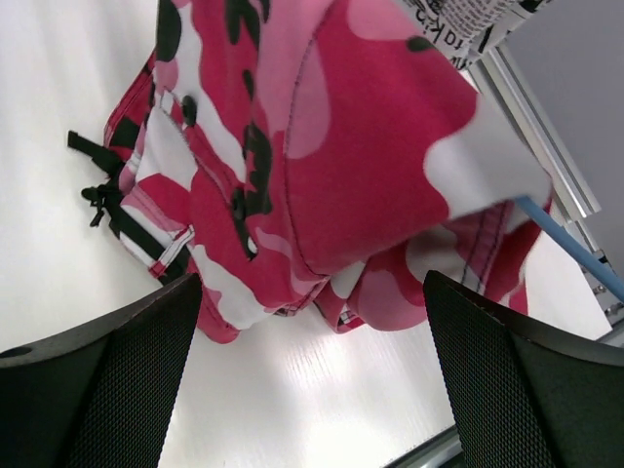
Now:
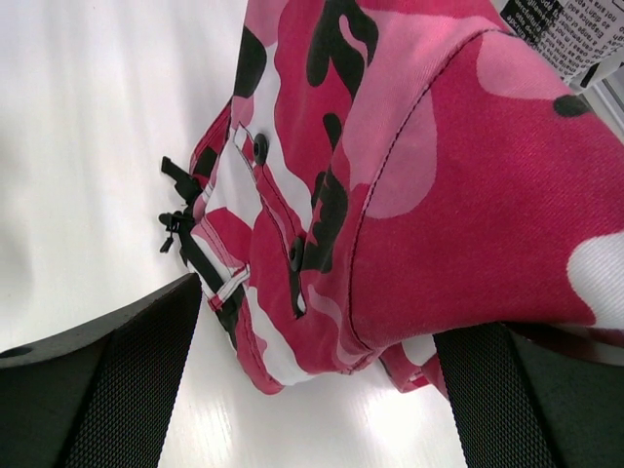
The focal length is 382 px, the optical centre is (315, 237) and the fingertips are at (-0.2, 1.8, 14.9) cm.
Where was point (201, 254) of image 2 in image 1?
[135, 224]
